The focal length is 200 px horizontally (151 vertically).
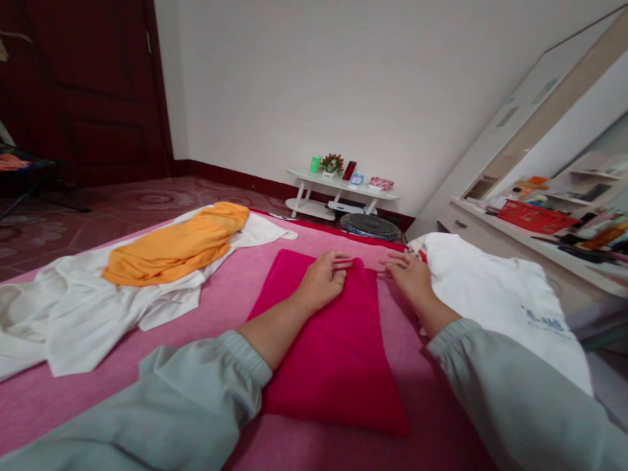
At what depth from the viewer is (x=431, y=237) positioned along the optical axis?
1.606 feet

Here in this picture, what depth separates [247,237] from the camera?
0.480 meters

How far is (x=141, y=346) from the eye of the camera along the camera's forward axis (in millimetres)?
236

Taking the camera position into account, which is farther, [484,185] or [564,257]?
[484,185]

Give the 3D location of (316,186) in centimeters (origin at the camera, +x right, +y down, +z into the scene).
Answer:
(2.4, -65.7, 203.9)

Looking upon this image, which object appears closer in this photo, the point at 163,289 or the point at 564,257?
the point at 163,289

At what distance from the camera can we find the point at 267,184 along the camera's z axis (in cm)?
240.1

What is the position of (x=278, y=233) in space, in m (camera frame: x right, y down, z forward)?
(-0.092, -0.008, 0.524)

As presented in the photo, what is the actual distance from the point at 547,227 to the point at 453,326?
0.892 m

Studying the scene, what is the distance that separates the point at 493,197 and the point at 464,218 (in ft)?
1.508

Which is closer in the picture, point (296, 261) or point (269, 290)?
point (269, 290)

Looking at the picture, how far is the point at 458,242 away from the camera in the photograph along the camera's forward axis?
463 mm

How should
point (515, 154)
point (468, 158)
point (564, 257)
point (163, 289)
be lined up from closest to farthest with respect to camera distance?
point (163, 289) < point (564, 257) < point (515, 154) < point (468, 158)

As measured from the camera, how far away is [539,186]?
3.310 ft

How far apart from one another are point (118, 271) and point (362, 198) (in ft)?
6.873

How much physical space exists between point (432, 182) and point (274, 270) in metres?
1.869

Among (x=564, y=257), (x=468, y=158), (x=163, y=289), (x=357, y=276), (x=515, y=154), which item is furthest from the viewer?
(x=468, y=158)

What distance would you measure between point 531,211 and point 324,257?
100.9 centimetres

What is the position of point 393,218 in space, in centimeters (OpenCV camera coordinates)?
(83.8, -23.1, 208.2)

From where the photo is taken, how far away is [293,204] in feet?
6.215

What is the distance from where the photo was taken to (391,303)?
373 millimetres

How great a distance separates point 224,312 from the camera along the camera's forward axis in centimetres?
29.1

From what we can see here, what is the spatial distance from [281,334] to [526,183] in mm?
1567
